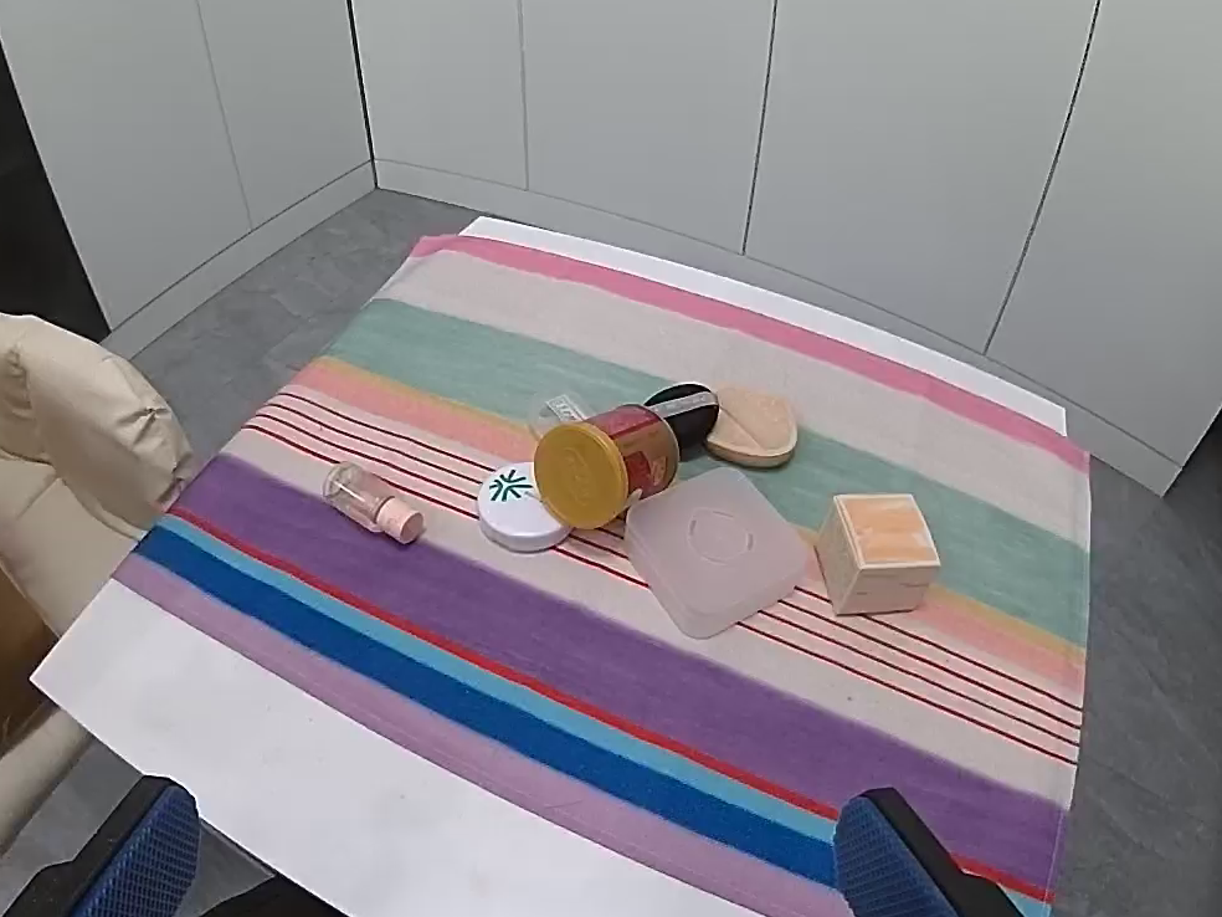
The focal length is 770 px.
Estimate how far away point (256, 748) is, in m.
0.364
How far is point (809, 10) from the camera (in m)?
0.852
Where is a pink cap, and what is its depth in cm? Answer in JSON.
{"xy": [401, 522], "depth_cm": 41.8}
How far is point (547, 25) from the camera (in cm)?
111.2
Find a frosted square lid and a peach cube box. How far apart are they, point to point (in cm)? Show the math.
Frosted square lid: at (712, 551), depth ≈ 39.3 cm
Peach cube box: at (878, 556), depth ≈ 36.2 cm
Offset across the image ≈ 8.3 cm
Depth offset = 39.3 − 36.2 = 3.1 cm
Straight-line distance = √(offset across the image² + depth offset²) = √(8.3² + 3.1²) = 8.9 cm
